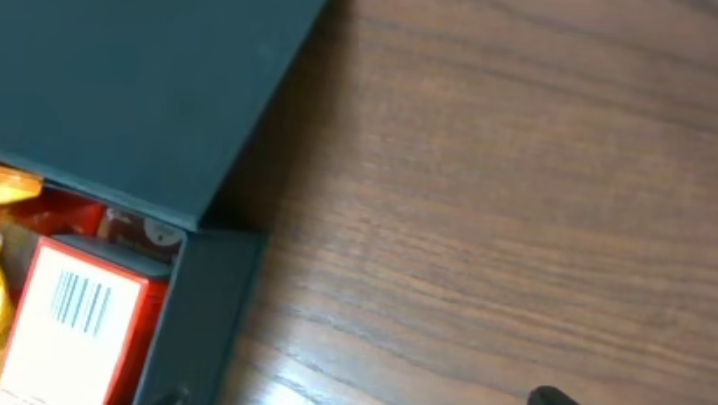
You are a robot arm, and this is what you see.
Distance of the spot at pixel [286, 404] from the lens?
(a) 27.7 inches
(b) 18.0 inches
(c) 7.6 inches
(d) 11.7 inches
d
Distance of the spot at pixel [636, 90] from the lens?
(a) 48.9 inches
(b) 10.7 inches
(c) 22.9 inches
b
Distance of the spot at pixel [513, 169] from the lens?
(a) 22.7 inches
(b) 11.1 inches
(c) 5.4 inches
b
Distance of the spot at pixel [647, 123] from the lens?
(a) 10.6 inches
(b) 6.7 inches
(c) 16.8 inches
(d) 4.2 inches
a
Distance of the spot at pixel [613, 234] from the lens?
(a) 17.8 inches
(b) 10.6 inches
b
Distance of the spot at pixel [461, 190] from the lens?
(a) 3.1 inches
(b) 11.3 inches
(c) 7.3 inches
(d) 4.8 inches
b
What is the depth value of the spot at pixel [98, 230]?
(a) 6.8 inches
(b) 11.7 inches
b
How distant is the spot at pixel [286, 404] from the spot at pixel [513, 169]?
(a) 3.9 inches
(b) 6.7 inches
b
